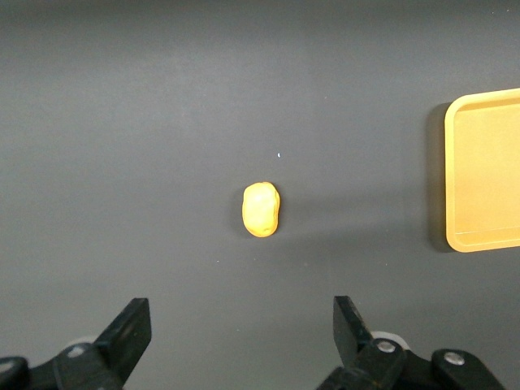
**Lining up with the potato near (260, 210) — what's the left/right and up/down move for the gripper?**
0.6 centimetres right / 1.4 centimetres up

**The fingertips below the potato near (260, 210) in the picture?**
yes

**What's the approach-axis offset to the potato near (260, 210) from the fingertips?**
33.9 centimetres

